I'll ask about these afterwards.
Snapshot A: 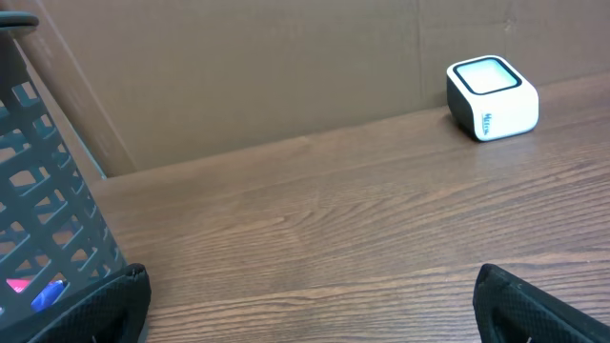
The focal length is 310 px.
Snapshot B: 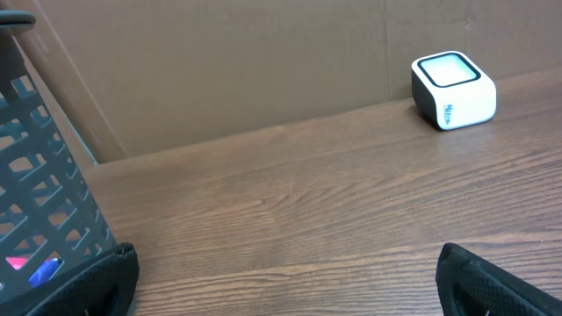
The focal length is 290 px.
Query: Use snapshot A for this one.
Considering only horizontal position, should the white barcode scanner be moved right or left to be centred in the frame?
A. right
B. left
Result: B
